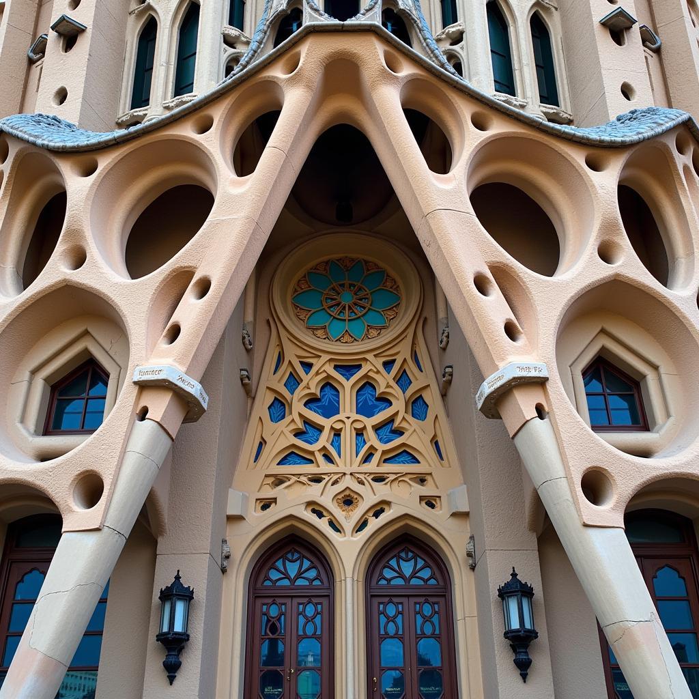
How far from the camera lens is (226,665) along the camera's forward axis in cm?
943

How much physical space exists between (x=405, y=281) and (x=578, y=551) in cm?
575

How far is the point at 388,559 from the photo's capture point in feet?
34.1

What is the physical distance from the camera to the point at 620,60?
1152 centimetres

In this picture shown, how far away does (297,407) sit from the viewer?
11.3m

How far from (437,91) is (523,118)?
3.56 ft

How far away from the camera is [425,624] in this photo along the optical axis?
9.94m

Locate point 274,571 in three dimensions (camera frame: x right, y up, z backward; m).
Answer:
(-0.94, -2.79, -10.37)

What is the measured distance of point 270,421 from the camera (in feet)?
36.8

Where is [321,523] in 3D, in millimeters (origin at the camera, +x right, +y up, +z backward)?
(-345, -2170, -10281)

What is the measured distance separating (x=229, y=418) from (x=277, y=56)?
4.38 meters

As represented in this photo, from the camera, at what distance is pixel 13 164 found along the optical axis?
9930mm

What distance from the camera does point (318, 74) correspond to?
9.62 m

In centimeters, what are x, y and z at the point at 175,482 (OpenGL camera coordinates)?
(-202, -155, -955)

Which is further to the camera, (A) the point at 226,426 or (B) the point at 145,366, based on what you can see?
(A) the point at 226,426

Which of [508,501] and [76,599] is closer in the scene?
[76,599]

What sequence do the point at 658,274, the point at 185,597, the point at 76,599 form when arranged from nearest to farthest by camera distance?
the point at 76,599 → the point at 185,597 → the point at 658,274

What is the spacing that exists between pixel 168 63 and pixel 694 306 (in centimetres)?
831

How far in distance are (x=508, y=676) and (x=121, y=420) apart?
4739 mm

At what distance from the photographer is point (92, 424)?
9.84 metres

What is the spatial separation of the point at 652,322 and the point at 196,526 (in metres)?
5.66

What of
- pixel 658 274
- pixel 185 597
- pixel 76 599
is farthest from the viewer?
pixel 658 274
